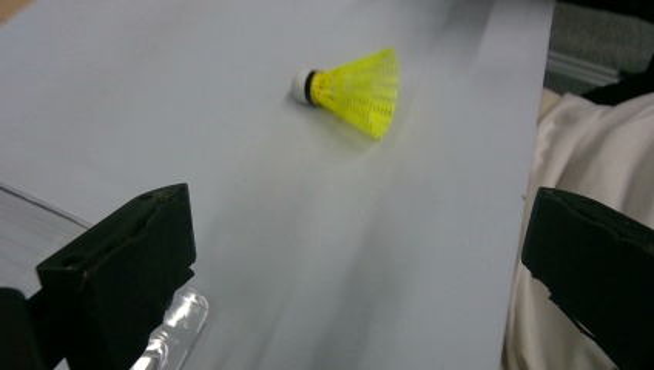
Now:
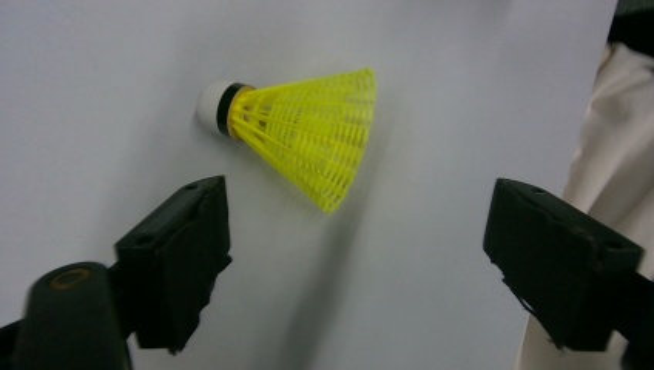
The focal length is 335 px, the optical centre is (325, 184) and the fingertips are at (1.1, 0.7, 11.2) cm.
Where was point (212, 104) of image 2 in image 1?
[300, 83]
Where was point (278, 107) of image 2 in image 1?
[340, 81]
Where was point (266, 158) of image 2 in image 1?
[336, 110]
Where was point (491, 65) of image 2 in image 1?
[471, 80]
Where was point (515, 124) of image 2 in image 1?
[493, 111]
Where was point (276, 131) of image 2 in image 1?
[340, 94]
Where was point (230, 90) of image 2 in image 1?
[310, 73]
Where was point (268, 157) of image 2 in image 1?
[337, 109]
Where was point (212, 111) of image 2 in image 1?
[300, 86]
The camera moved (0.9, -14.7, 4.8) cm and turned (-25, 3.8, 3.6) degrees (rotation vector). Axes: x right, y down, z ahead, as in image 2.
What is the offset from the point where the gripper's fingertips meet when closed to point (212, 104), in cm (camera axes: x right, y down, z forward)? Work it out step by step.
Same point in image 1: (300, 83)
Lens distortion: small
With the camera's turn undone = (300, 83) rotated by (25, -3.8, -3.6) degrees = (253, -114)
Disparity in y = -114 − 104 = -218 px
Pixels from centre = -114 − 184 = -298 px
Depth = (focal length × move down − pixels from centre × move ahead) / disparity = (335 × (-14.7) − (-298) × 4.8) / (-218) = (-4924.5 − (-1430.4)) / (-218) = -3494.1 / (-218) = 16.0 cm
Right of the camera = (x − centre x) × depth / focal length = (212 − 325) × 16.0 / 335 = -5.4 cm
Down from the camera = (y − centre y) × depth / focal length = (104 − 184) × 16.0 / 335 = -3.8 cm
From the fingertips = (right, down, depth) − fingertips = (-5.4, -3.8, 16.0) − (1.1, 0.7, 11.2) = (-6.5, -4.5, 4.8) cm
Would the fingertips close on that exact spot? no
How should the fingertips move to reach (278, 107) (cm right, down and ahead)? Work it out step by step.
Same point in image 1: (340, 81)
Lens distortion: small
With the camera's turn undone = (340, 81) rotated by (25, -3.8, -3.6) degrees = (305, -119)
Disparity in y = -119 − 107 = -226 px
Pixels from centre = -119 − 184 = -303 px
Depth = (focal length × move down − pixels from centre × move ahead) / disparity = (335 × (-14.7) − (-303) × 4.8) / (-226) = (-4924.5 − (-1454.4)) / (-226) = -3470.1 / (-226) = 15.4 cm
Right of the camera = (x − centre x) × depth / focal length = (278 − 325) × 15.4 / 335 = -2.2 cm
Down from the camera = (y − centre y) × depth / focal length = (107 − 184) × 15.4 / 335 = -3.5 cm
From the fingertips = (right, down, depth) − fingertips = (-2.2, -3.5, 15.4) − (1.1, 0.7, 11.2) = (-3.3, -4.2, 4.2) cm
Would the fingertips close on that exact spot? no
